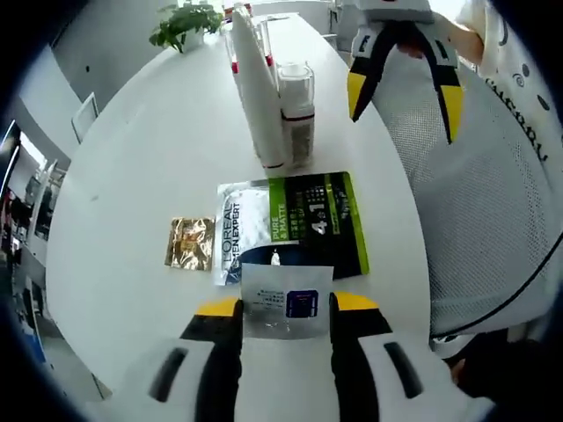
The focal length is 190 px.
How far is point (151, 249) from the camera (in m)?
0.20
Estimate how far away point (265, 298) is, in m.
0.12
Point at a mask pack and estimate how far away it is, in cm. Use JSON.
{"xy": [294, 225], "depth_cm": 19.1}
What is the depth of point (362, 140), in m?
0.23
